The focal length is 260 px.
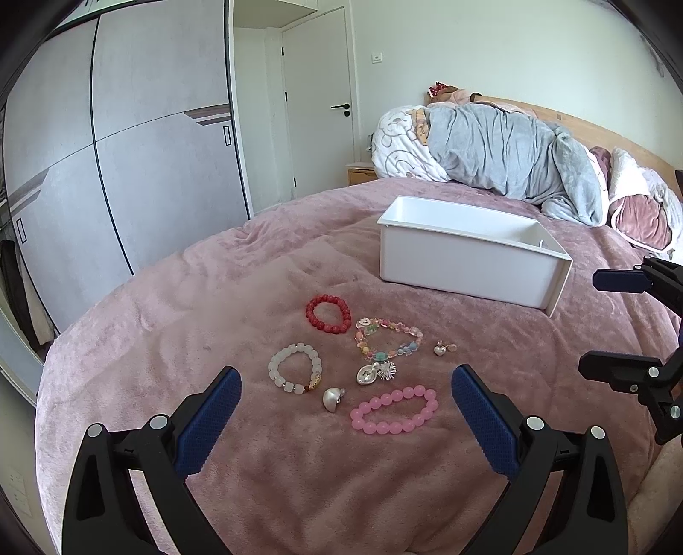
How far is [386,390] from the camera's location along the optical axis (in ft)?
0.833

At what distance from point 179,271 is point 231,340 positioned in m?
0.241

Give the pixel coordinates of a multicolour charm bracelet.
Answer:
(387, 340)

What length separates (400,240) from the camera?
1.165 ft

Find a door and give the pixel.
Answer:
[320, 107]

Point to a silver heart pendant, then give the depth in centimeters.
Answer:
(368, 375), 26.7 centimeters

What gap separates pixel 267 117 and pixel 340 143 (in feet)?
2.735

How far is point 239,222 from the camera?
67.20 inches

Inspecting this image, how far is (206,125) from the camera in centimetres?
122.4

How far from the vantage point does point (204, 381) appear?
23.6cm

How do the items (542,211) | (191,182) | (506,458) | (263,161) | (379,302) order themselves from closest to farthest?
(506,458) < (379,302) < (542,211) < (191,182) < (263,161)

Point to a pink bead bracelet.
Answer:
(394, 409)

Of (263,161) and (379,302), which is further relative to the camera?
(263,161)

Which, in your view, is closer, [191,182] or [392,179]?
[392,179]

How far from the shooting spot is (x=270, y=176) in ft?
7.917

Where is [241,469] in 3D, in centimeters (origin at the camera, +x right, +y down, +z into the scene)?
(-8.5, 14.5, 17.0)

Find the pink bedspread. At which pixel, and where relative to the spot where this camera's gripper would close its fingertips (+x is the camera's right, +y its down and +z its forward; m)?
(256, 278), offset (-0.142, -0.062, 0.280)

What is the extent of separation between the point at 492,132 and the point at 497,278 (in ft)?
3.042

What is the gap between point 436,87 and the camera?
1216 millimetres

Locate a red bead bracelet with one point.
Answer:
(328, 315)

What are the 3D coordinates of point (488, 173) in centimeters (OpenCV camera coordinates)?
(60.8, -50.8, 90.0)

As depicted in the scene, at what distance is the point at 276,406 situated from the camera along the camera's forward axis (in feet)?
0.745

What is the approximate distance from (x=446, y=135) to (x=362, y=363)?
41.63 inches
